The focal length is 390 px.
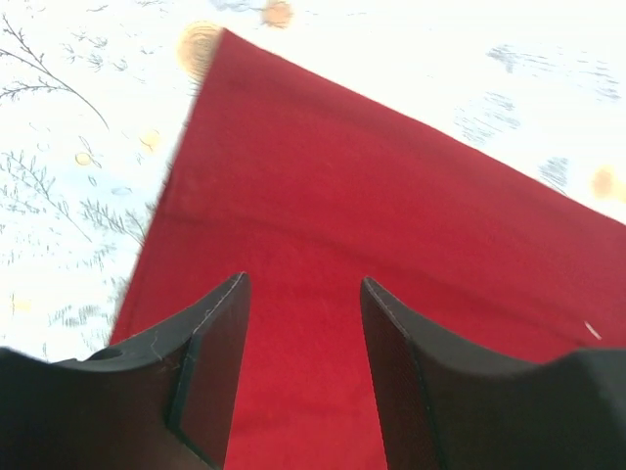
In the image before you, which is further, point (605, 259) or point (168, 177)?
point (605, 259)

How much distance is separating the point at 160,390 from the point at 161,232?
205 mm

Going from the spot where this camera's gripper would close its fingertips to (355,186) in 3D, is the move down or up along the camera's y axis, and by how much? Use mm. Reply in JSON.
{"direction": "up", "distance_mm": 56}

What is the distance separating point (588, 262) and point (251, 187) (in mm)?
311

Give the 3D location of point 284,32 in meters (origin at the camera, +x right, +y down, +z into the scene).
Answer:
(-0.014, -0.139, 0.257)

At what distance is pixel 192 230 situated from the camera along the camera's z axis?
0.846 feet

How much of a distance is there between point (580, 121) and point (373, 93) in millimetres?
196

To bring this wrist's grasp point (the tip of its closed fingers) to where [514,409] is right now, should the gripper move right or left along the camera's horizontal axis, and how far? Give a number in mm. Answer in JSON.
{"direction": "right", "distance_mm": 26}

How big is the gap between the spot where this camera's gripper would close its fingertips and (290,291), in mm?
133

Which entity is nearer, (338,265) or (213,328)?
(213,328)

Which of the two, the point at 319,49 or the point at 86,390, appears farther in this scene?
the point at 319,49

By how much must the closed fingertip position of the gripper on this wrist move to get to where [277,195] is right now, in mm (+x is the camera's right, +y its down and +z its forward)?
(-18, -48, 119)

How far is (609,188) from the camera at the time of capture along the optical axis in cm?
34.7

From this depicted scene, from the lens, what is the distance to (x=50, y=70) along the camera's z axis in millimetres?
225

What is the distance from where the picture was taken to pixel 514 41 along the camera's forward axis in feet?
0.993

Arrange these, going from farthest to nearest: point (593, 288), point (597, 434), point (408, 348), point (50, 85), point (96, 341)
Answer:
1. point (593, 288)
2. point (96, 341)
3. point (50, 85)
4. point (408, 348)
5. point (597, 434)

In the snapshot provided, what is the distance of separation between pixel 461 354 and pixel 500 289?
0.936 ft

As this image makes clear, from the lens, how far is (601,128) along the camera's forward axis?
13.21 inches

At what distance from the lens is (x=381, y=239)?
292mm

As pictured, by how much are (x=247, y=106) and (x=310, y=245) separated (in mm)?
105

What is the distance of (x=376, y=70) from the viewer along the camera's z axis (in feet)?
0.908

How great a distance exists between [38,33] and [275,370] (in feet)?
0.864

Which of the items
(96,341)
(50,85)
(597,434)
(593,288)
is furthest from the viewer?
(593,288)

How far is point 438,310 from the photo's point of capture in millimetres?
314

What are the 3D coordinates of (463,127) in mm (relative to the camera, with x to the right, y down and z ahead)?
(124, -87, 301)

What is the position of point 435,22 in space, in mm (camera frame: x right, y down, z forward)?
(97, -161, 283)

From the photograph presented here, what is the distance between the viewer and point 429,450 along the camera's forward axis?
70mm
